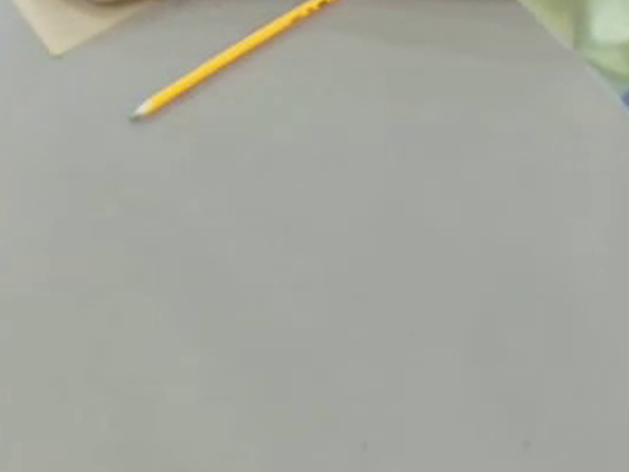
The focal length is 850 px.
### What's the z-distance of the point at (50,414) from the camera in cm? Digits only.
43.8

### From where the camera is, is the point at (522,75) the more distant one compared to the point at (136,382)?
Yep

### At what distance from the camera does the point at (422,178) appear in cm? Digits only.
50.4

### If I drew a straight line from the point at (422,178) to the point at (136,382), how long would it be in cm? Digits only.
20.3

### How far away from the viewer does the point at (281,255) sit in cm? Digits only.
48.0

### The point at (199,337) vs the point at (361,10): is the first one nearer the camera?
Yep

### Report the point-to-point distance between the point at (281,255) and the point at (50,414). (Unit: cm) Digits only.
15.6

